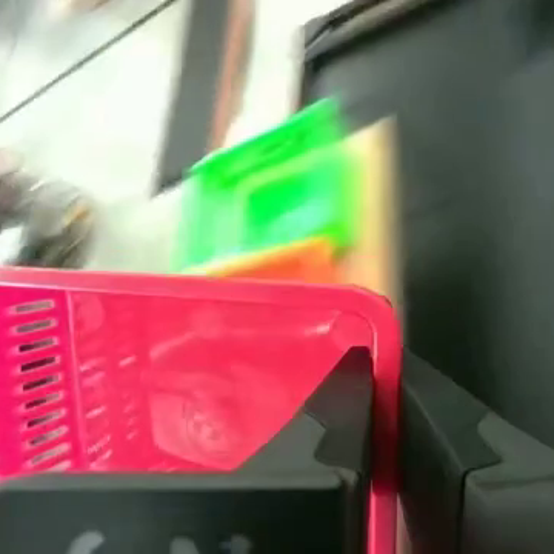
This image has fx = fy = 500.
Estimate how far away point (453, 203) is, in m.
0.54
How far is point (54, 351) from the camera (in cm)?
17.6
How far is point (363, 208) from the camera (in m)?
0.41
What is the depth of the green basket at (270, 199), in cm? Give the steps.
Actual size ≈ 15.5 cm
Edges: (187, 194), (355, 170)
Size in pixels = √((355 − 187)² + (194 − 170)²) = 170 px
Distance = focal length × actual size ÷ size in pixels = 500 × 15.5 ÷ 170 = 45.6 cm
